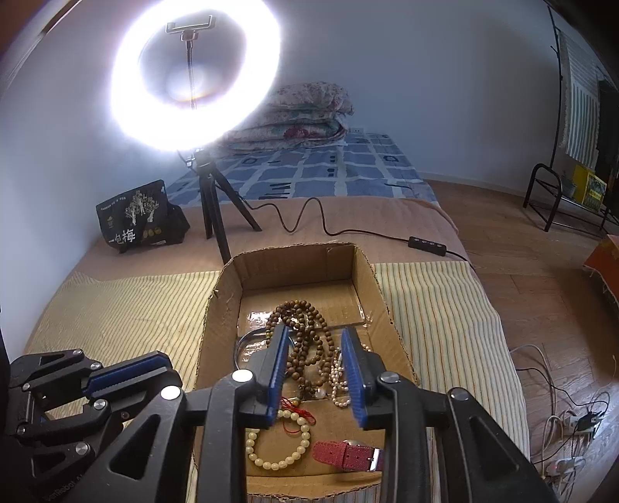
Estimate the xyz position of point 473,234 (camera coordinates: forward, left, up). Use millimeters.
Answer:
(962, -795, 171)

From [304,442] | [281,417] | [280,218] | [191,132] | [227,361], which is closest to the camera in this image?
[304,442]

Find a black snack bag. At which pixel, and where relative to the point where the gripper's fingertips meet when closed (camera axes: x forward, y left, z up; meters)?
(139, 217), offset (0.284, 0.373, 0.150)

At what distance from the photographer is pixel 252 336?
26.9 cm

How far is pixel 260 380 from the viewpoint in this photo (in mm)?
77

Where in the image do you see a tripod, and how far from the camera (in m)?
(211,201), 0.352 m

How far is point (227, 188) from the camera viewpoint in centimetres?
37.9

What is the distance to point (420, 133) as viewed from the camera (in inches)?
50.14

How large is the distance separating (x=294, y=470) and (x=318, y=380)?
3.85 inches

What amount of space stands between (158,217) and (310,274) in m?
0.350

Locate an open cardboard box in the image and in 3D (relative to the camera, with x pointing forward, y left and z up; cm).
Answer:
(294, 263), at (30.9, 2.1, 0.7)

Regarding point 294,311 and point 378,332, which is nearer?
point 378,332

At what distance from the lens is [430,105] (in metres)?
1.124

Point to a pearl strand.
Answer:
(339, 383)

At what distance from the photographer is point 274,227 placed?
18.39 inches

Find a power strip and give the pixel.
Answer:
[573,426]

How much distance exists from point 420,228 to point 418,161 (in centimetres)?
130.2

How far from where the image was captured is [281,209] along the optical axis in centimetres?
51.8

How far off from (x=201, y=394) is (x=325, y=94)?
1.080 m

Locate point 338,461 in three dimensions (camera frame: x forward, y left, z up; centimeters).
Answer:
(12.4, -1.9, -13.2)

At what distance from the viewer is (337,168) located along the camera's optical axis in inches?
29.87

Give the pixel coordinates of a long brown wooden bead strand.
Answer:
(306, 329)

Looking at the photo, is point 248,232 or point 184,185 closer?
point 248,232
